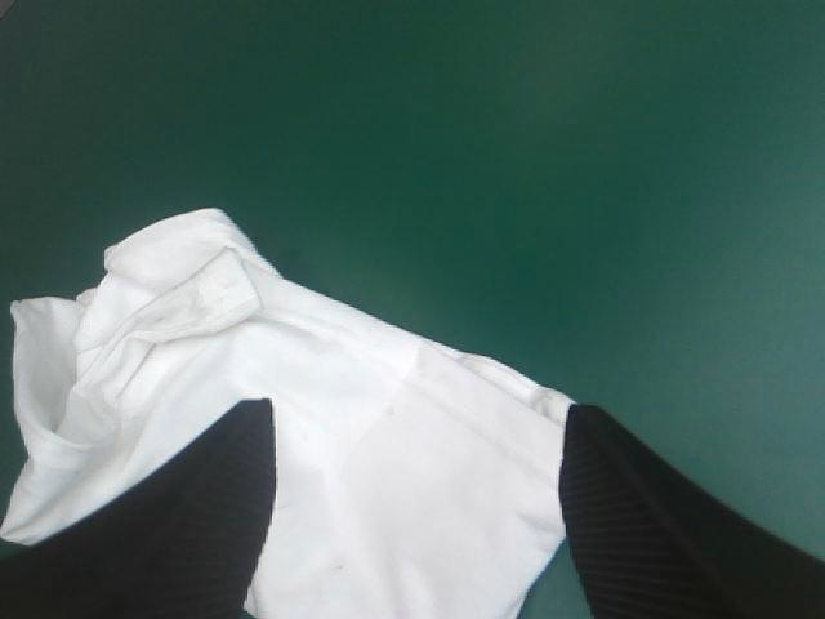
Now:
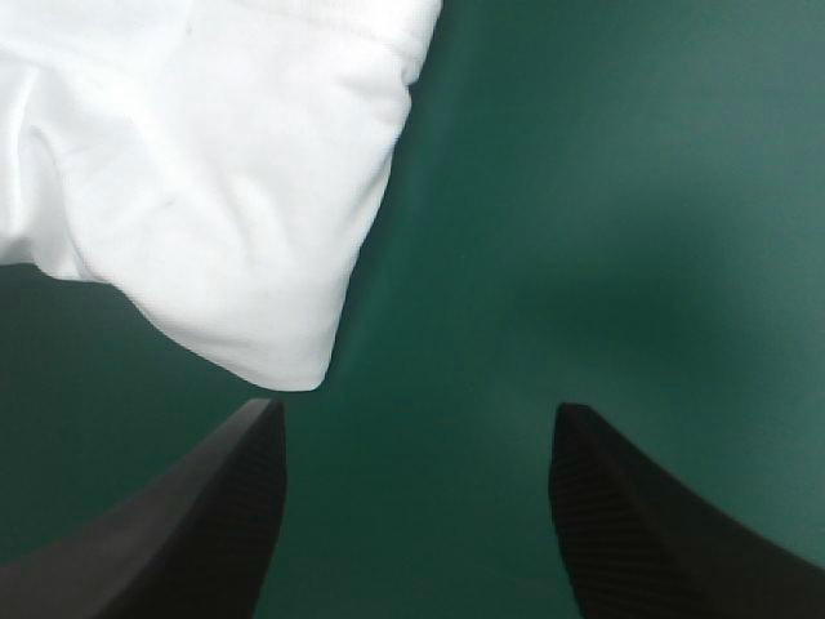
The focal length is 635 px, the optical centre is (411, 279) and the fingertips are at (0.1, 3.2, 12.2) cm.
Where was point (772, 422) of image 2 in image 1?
out of view
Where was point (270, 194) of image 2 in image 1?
[432, 589]
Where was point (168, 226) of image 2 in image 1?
[335, 591]
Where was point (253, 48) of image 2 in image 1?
[444, 454]
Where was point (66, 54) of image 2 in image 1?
[287, 407]
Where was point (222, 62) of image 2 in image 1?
[414, 455]
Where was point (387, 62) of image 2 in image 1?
[555, 506]
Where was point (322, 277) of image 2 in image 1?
out of view
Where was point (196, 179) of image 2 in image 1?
[367, 553]
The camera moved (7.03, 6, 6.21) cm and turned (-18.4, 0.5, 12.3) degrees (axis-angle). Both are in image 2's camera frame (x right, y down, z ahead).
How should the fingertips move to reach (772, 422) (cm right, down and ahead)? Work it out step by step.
In image 1: out of view, so can't triangulate
Depth by eye ≈ 19.0 cm
Right of the camera = (x - centre x) * depth / focal length = (772 - 411) * 19.0 / 635 = 10.8 cm
Down from the camera = (y - centre y) * depth / focal length = (422 - 279) * 19.0 / 635 = 4.3 cm
Offset = (right, down, depth) - fingertips = (10.8, 4.3, 19.0) - (0.1, 3.2, 12.2) = (10.7, 1.1, 6.8) cm
Would closing now pinch that exact spot? no
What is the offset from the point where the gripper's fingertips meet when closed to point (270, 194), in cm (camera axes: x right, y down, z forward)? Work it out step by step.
In image 1: (432, 589)
Lens distortion: small
Corrected for the turn = (432, 589) rotated by (18.4, -0.5, -12.3) degrees = (464, 356)
Shift in x = 464 - 270 = 194 px
Pixels from centre = 464 - 411 = 53 px
Depth = (focal length * move right - pixels from centre * move ahead) / shift = (635 * 7.03 - 53 * 6.21) / 194 = (4464.05 - 329.13) / 194 = 4134.92 / 194 = 21.3 cm
Right of the camera = (x - centre x) * depth / focal length = (270 - 411) * 21.3 / 635 = -4.7 cm
Down from the camera = (y - centre y) * depth / focal length = (194 - 279) * 21.3 / 635 = -2.9 cm
Offset = (right, down, depth) - fingertips = (-4.7, -2.9, 21.3) - (0.1, 3.2, 12.2) = (-4.8, -6.1, 9.1) cm
Would closing now pinch that exact spot? no
